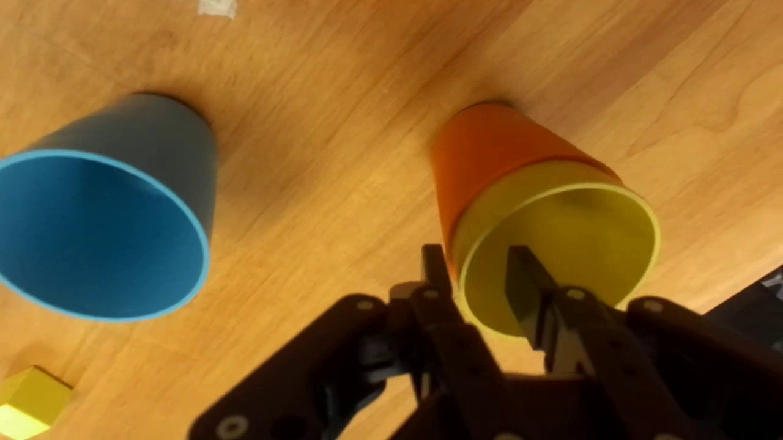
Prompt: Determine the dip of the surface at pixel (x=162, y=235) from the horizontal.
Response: Approximately 86 deg

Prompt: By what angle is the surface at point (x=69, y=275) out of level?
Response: Approximately 84 deg

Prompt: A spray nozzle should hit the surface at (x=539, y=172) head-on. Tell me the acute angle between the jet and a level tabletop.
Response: Approximately 4 deg

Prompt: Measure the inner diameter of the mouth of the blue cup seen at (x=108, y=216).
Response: Approximately 7.2 centimeters

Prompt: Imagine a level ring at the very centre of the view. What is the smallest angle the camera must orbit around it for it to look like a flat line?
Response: Approximately 54 deg

